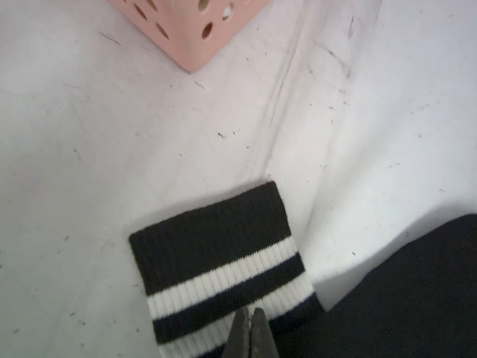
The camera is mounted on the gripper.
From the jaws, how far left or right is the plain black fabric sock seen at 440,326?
right: 9.0 centimeters
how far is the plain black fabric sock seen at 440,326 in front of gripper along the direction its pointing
0.7 centimeters
